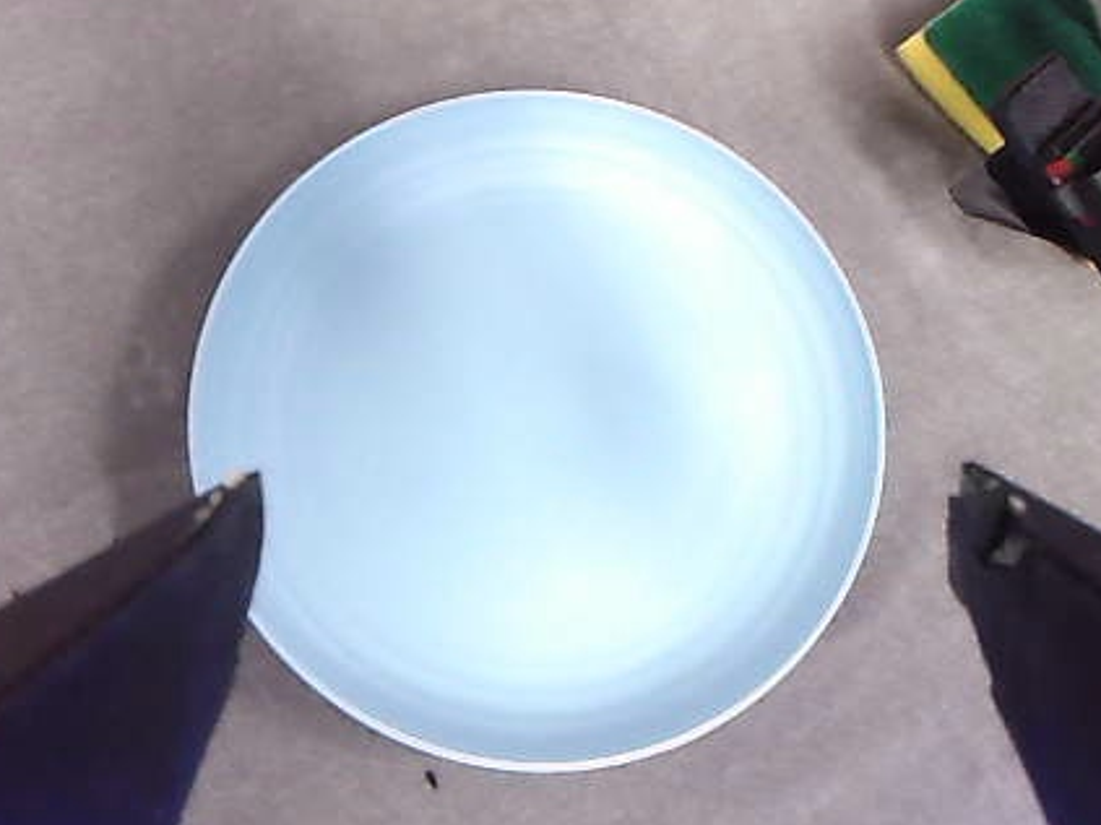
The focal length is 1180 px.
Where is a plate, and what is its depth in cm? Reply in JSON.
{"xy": [607, 482], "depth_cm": 36.0}
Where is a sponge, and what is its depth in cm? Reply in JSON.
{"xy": [1024, 35], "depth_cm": 40.5}
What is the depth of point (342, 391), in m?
0.360
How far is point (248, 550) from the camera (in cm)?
10.5
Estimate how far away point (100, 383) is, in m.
0.355
